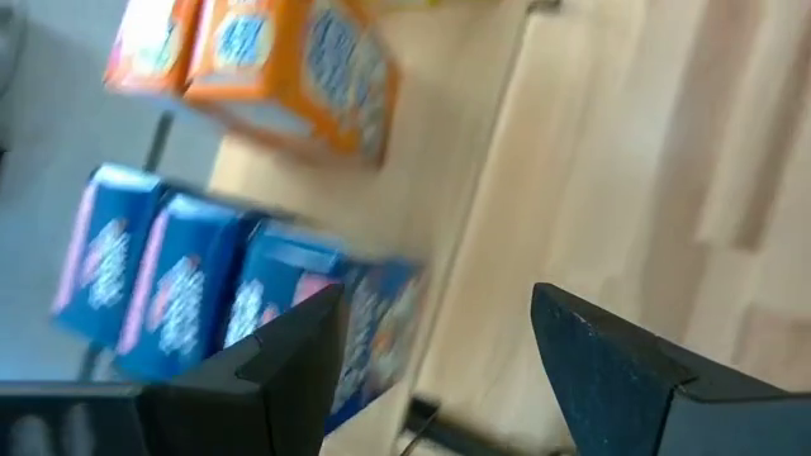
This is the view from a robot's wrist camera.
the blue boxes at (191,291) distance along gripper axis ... 0.039 meters.
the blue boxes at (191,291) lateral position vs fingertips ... Left 0.091 meters.
